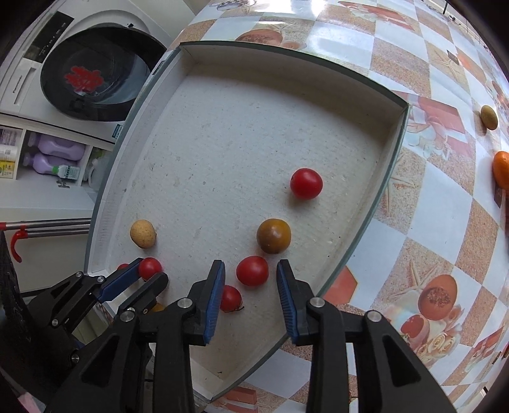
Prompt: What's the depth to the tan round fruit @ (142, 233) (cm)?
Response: Roughly 14.8 centimeters from the viewpoint.

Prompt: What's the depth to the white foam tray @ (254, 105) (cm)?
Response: Roughly 14.0 centimeters from the viewpoint.

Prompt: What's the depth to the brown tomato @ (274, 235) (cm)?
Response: Roughly 11.6 centimeters from the viewpoint.

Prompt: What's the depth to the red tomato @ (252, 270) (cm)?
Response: Roughly 12.4 centimeters from the viewpoint.

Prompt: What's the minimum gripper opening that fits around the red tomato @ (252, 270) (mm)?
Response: Something like 22 millimeters.

